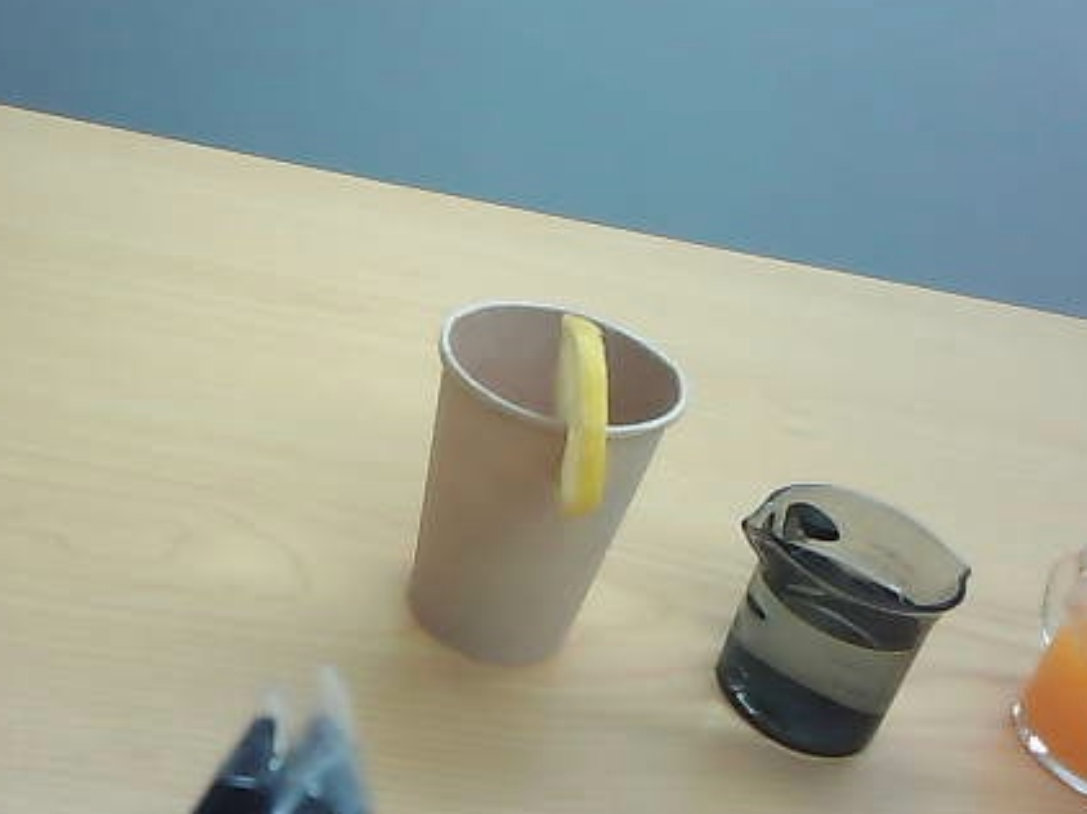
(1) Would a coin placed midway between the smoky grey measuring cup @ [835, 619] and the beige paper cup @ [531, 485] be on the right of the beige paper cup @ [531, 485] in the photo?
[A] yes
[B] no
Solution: A
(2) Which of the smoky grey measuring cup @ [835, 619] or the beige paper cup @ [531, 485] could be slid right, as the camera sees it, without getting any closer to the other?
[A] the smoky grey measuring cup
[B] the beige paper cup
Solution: A
